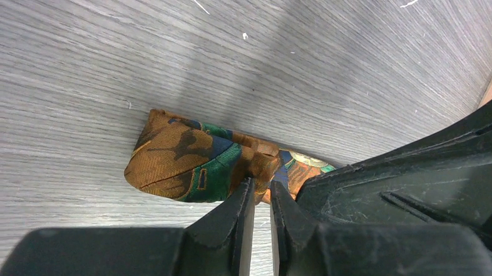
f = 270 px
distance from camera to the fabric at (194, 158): 12 centimeters
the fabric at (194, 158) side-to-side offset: 3 centimeters to the left
